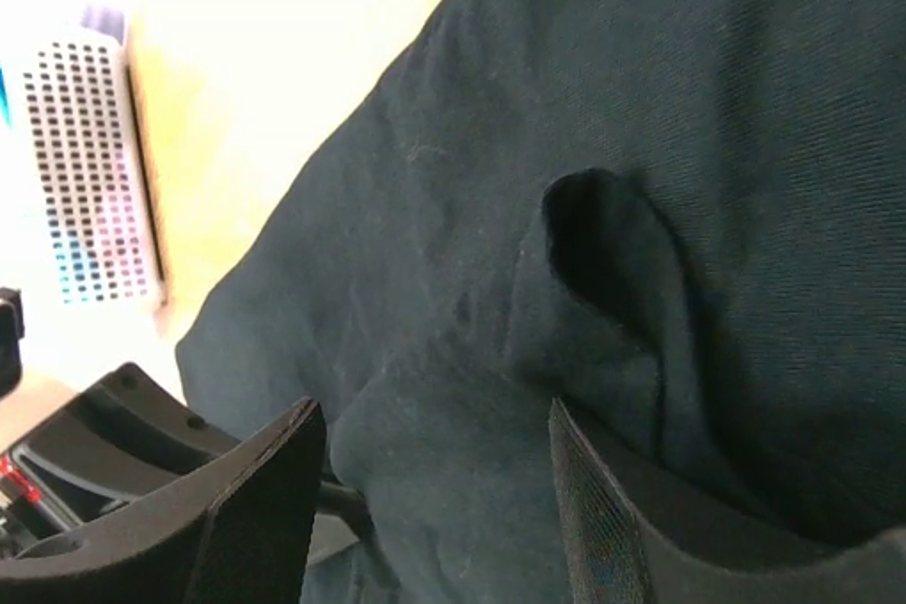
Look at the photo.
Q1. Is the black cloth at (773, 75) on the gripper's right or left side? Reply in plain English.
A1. To reach the black cloth, the hand has to go right.

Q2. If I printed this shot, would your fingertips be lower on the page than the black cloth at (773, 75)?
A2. Yes.

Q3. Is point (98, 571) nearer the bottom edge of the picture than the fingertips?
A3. Yes.

